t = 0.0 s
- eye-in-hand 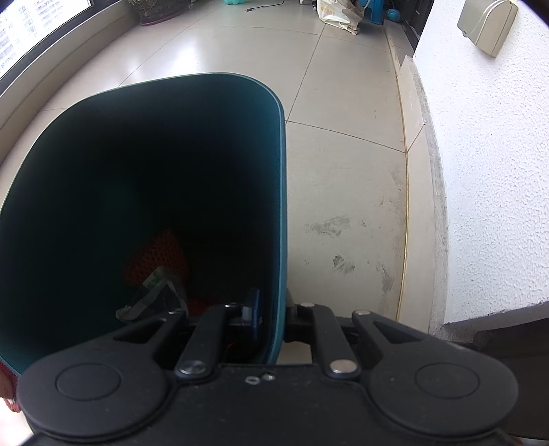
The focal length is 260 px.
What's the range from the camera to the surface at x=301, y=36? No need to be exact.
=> 766 mm
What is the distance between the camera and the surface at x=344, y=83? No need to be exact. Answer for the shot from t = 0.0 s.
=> 637 mm
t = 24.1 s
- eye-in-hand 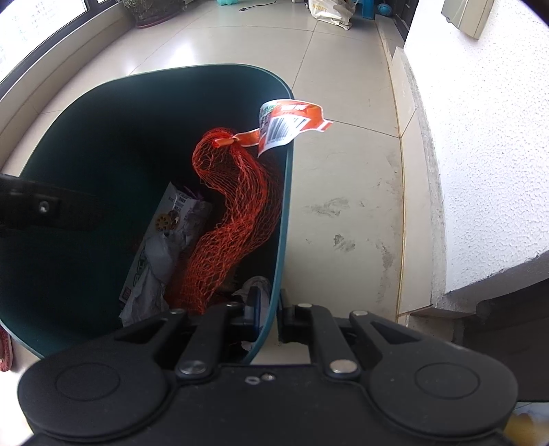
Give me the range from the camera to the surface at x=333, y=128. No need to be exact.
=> 550 mm
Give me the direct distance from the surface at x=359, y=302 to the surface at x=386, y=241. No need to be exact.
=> 128 mm
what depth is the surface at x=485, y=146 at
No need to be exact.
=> 246 mm
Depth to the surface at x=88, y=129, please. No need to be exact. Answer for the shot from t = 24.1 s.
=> 211 mm
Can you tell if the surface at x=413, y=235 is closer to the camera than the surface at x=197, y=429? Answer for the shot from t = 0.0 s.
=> no
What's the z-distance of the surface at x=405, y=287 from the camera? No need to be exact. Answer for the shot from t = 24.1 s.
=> 396 mm
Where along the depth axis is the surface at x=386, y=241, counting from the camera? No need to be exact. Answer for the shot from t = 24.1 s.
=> 443 mm
